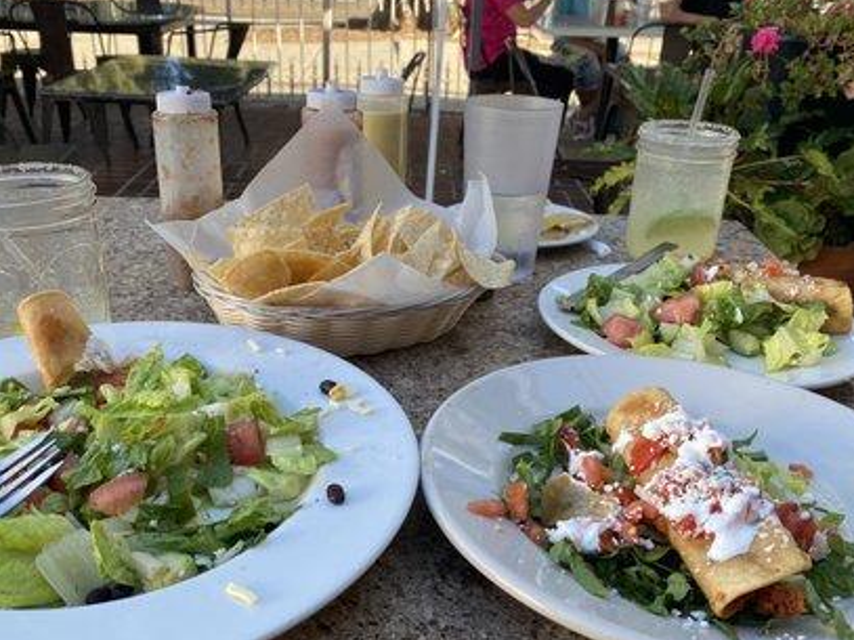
Prompt: Find the distance between the glass mason jar seen at (30, 240) and the camera. Give it in inches. Round it.
Response: roughly 32 inches

Prompt: Do you think the chip basket seen at (343, 320) or the clear plastic cup seen at (513, 166) is closer to the camera?
Response: the chip basket

Prompt: What is the distance between the camera and pixel (78, 252) (inches)? Round it.
Response: roughly 32 inches

Prompt: What distance separates pixel (292, 171) from the camera (inches)? Round it.
Response: roughly 37 inches

